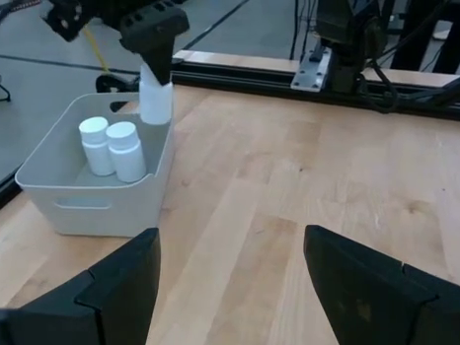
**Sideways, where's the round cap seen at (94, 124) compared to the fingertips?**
14.1 cm left

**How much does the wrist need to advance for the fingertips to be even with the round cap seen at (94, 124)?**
roughly 29.1 cm

